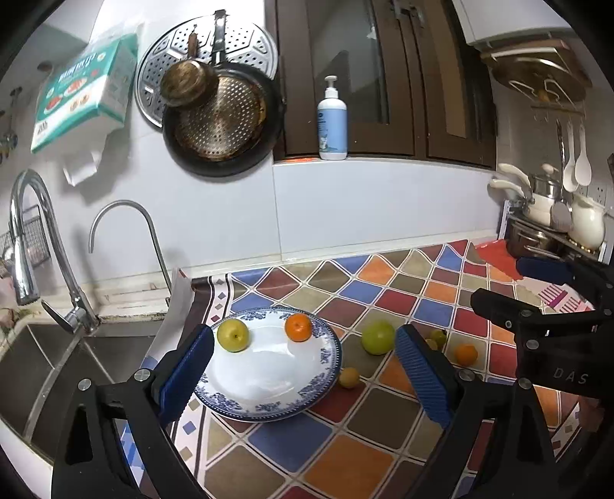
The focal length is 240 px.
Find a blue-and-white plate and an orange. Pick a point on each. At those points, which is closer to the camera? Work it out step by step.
Blue-and-white plate: at (271, 380), depth ≈ 27.4 cm
Orange: at (297, 326), depth ≈ 32.9 cm
Comparison: 27.4 < 32.9
Closer: blue-and-white plate
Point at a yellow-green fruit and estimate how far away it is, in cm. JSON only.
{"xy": [233, 333], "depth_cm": 30.7}
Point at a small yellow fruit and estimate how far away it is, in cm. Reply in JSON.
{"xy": [350, 376], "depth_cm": 25.3}
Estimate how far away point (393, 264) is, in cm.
51.2
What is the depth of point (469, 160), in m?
0.558
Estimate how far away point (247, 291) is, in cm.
47.7
